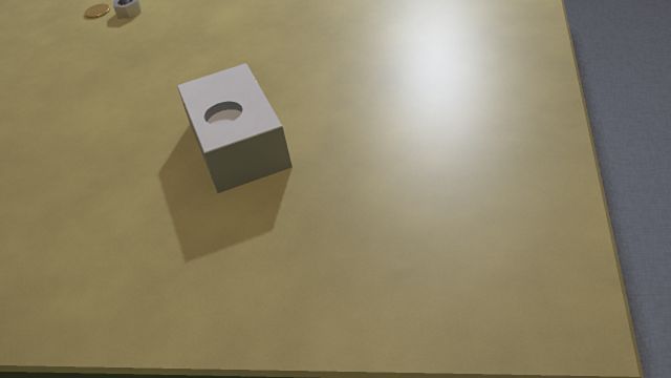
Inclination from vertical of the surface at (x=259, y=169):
0°
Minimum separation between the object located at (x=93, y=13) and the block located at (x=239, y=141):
0.193 m
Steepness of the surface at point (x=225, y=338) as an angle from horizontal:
0°
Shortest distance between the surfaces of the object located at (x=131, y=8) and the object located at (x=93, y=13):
0.009 m
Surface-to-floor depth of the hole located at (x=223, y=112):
0.006 m
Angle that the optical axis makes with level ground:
41°
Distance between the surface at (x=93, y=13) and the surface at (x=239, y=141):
0.279 m
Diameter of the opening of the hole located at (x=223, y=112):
0.022 m
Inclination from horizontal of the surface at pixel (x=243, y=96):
0°
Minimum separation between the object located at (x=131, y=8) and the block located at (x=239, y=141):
0.171 m
